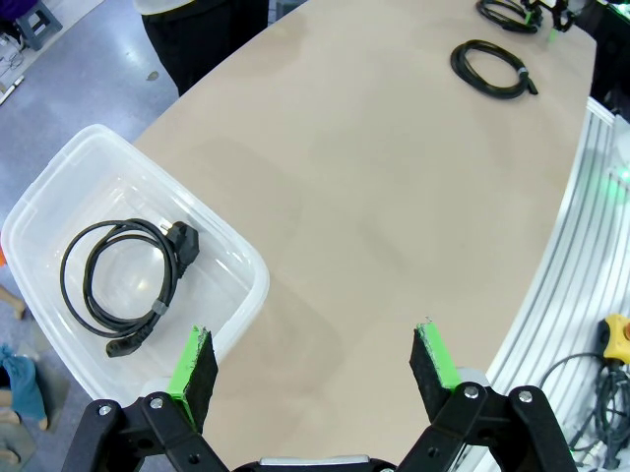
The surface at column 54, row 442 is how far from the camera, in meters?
1.088 m
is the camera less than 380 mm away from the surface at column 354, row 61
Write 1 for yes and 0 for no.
0
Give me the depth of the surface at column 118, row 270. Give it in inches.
16.6 in
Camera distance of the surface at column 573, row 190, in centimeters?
61.9 cm
